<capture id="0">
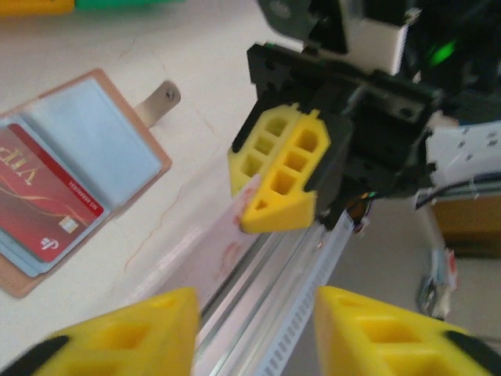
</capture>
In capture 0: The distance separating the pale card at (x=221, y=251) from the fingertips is 0.053 m.
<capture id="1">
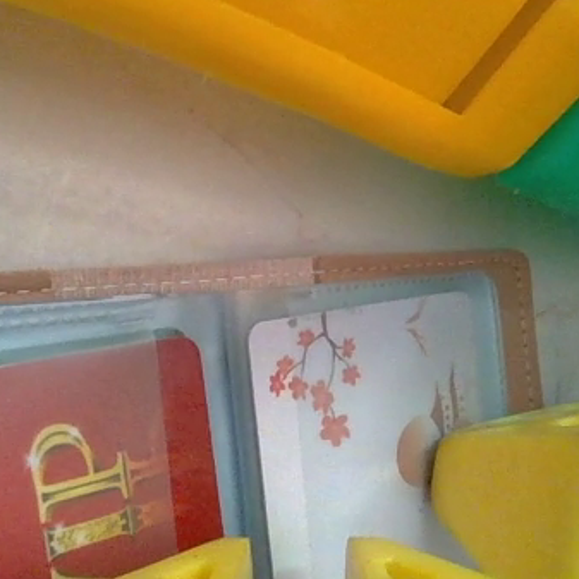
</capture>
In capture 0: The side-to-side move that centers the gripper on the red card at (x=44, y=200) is 0.148 m left.
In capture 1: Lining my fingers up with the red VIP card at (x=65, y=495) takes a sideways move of 0.029 m left.
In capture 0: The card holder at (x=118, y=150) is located 0.209 m from the end effector's fingertips.
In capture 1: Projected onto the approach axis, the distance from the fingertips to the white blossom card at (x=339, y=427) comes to 0.023 m.
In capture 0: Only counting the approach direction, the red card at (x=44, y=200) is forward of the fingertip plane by 0.120 m.
